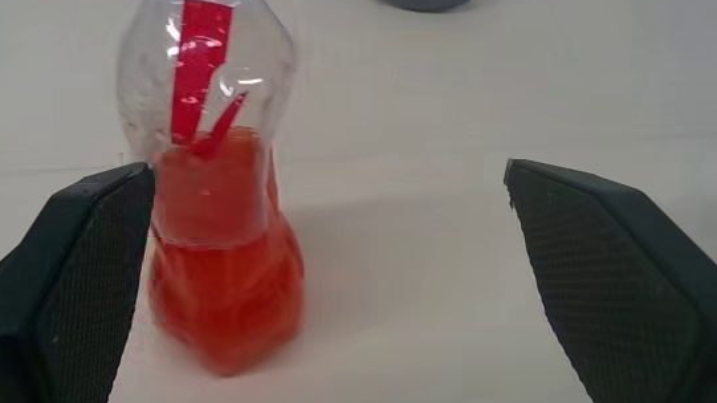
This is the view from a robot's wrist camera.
To centre the bottle at pixel column 206, row 70 in the frame, would a right or left pan of the camera help?

left

Which of the image's two halves, right or left, should you print if you want the bottle at pixel column 206, row 70 in the print?

left

